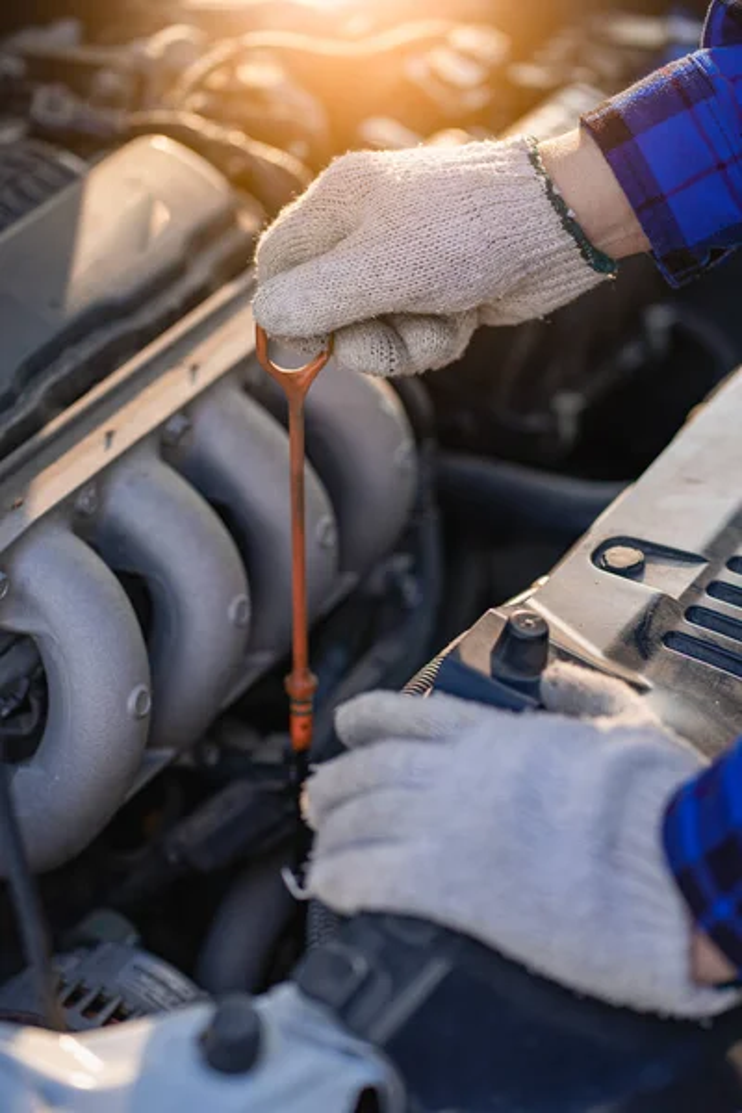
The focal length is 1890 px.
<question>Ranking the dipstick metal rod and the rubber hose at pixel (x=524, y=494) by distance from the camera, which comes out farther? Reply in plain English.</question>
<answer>I think the rubber hose.</answer>
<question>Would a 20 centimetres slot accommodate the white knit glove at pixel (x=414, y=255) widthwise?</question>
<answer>Yes.</answer>
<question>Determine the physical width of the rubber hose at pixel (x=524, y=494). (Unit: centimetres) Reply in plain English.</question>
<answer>Somewhere near 3.3 centimetres.</answer>
